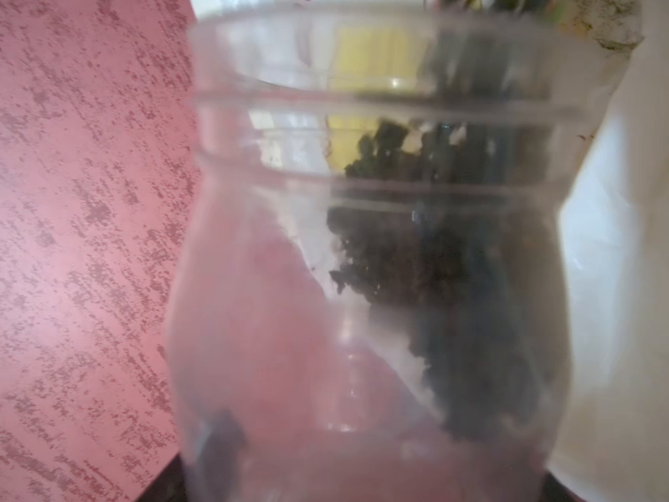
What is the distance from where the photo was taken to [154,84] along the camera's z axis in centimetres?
36.8

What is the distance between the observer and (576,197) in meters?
0.108

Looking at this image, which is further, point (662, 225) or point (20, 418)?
point (20, 418)

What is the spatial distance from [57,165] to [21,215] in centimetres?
5.8

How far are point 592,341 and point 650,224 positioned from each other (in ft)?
0.128

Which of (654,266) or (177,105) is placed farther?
(177,105)

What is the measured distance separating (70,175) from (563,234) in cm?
43.7

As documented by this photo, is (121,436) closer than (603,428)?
No

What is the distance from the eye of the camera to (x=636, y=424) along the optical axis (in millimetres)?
83

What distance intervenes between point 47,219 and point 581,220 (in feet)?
1.492

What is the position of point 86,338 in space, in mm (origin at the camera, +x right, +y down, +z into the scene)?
(-285, 94, 393)

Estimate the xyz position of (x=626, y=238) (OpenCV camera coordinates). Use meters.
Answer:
(0.093, -0.004, 0.099)

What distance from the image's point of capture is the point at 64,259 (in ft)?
1.199

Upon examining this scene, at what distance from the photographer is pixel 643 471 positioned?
7.9 cm

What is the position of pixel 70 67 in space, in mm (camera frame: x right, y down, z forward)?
(-266, -174, 333)

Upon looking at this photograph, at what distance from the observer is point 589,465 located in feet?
0.304

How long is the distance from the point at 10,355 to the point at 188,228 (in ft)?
0.697

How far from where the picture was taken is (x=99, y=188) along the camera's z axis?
0.366 meters

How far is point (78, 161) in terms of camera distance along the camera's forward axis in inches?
13.88

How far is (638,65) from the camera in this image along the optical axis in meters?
0.116

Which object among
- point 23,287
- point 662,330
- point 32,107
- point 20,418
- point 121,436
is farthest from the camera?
point 121,436

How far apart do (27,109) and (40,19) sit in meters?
0.080

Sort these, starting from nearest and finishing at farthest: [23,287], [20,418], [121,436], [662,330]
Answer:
1. [662,330]
2. [23,287]
3. [20,418]
4. [121,436]
